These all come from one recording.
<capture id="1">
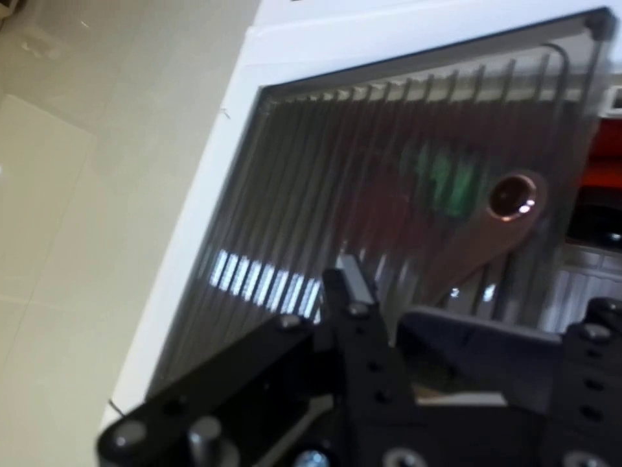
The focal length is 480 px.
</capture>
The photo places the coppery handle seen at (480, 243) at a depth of 194 millimeters.
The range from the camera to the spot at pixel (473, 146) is 209 millimeters.
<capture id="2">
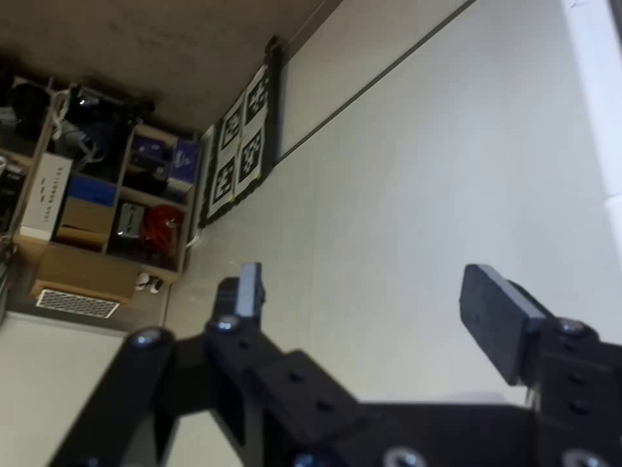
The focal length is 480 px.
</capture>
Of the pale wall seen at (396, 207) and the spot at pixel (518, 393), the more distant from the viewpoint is the pale wall seen at (396, 207).
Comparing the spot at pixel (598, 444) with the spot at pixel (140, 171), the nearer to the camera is the spot at pixel (598, 444).
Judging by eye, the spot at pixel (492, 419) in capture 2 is 95 millimeters from the camera.
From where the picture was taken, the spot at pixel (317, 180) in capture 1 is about 260 millimeters away.
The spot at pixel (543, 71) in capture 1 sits 198 millimeters from the camera.
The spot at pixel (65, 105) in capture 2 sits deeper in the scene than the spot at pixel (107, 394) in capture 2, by 2434 millimeters.
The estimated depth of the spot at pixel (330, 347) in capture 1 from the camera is 122 millimeters.
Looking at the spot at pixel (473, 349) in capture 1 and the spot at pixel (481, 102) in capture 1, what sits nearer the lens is the spot at pixel (473, 349) in capture 1.
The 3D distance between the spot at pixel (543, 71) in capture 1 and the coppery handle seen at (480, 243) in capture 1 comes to 73 millimeters.
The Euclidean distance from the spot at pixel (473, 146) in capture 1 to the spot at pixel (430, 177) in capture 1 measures 22 millimeters.
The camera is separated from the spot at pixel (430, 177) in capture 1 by 219 millimeters.
